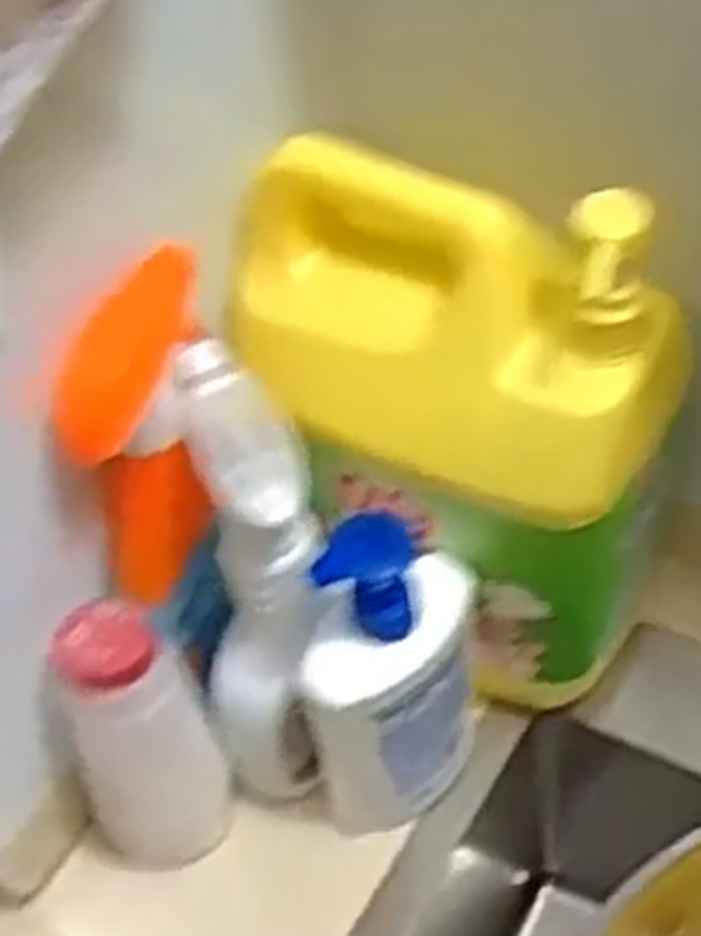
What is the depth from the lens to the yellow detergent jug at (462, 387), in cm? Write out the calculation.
Opposite edges: (480, 188), (484, 697)
Physical span across the line of sight ≈ 23.8 cm
Span in pixels = √((484 − 480)² + (697 − 188)²) = 509 px
Focal length ≈ 1440 px
Distance = focal length × physical span ÷ span in pixels = 1440 × 23.8 ÷ 509 = 67.3 cm
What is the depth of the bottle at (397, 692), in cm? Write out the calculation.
Opposite edges: (387, 511), (385, 830)
Physical span across the line of sight ≈ 15.0 cm
Span in pixels = √((387 − 385)² + (830 − 511)²) = 319 px
Distance = focal length × physical span ÷ span in pixels = 1440 × 15.0 ÷ 319 = 67.7 cm
